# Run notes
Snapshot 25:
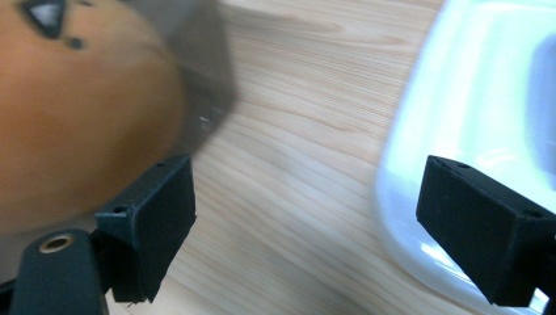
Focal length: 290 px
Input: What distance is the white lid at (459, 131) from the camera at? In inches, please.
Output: 6.3 in.
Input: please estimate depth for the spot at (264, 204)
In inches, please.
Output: 5.9 in.
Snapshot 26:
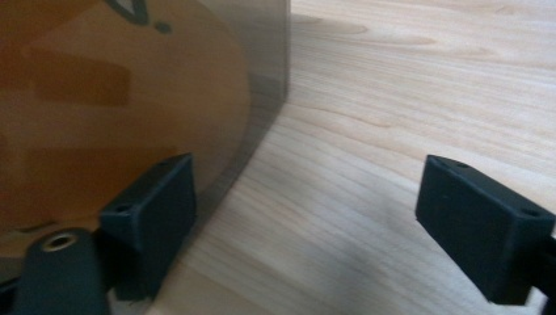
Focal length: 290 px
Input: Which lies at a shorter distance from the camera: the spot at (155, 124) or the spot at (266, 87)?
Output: The spot at (155, 124).
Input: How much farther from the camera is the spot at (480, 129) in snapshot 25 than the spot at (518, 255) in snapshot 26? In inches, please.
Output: 3.8 in.
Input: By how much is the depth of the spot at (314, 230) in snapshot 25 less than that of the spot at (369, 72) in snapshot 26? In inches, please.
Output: 2.2 in.
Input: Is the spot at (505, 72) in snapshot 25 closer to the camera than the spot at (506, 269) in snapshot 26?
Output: Nope.
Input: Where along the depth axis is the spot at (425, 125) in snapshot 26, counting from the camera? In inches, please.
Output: 6.3 in.
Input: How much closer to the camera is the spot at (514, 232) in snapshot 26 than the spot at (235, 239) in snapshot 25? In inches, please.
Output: 3.1 in.
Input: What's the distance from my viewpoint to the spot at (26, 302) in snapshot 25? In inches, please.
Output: 1.7 in.
